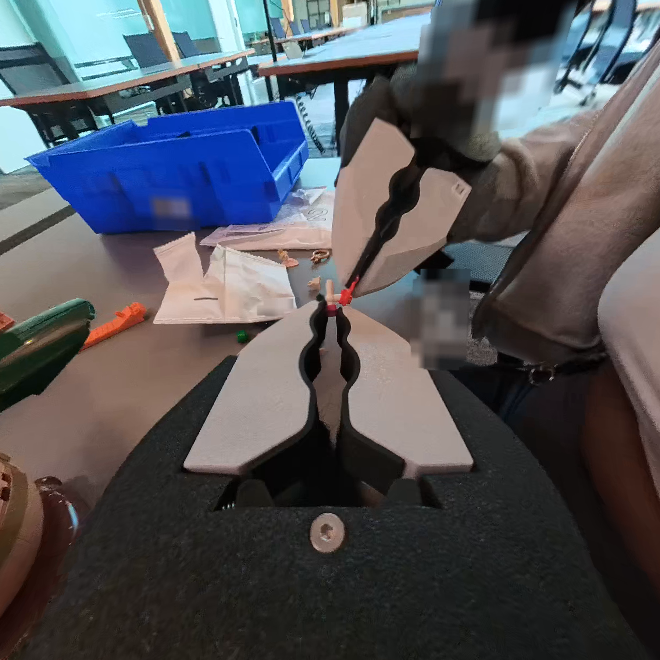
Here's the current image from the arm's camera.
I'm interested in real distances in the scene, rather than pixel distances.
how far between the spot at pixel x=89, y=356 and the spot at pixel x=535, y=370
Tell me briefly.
~0.42 metres

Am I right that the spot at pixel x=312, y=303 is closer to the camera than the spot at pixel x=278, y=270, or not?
Yes.

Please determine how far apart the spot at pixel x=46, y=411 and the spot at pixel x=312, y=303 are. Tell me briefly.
They're about 0.23 metres apart.

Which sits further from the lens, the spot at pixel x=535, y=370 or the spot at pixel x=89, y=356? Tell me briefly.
The more distant is the spot at pixel x=535, y=370.

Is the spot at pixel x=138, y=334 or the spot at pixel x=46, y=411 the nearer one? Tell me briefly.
The spot at pixel x=46, y=411, I think.

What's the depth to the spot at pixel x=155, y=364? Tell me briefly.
The depth is 0.23 metres.

